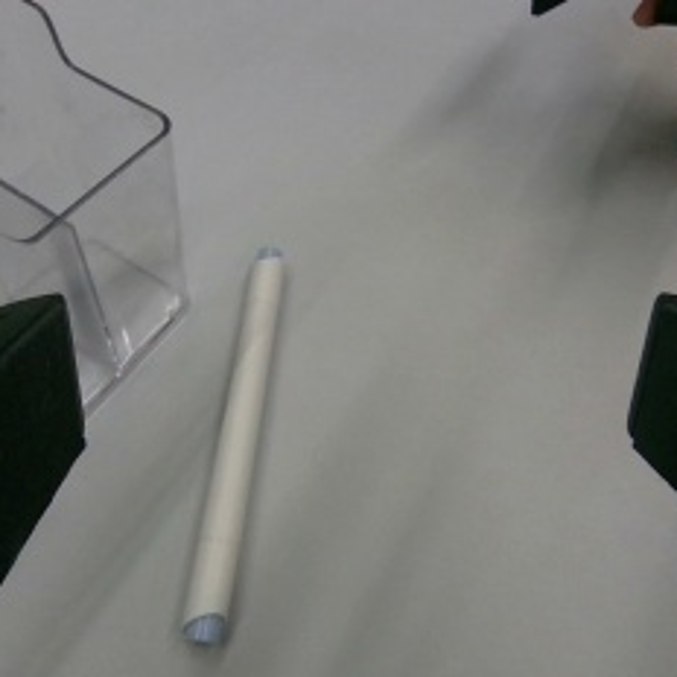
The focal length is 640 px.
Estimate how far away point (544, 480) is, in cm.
22.4
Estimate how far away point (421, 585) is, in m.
0.204
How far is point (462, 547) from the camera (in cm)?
21.1
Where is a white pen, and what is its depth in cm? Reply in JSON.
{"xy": [205, 614], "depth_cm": 18.4}
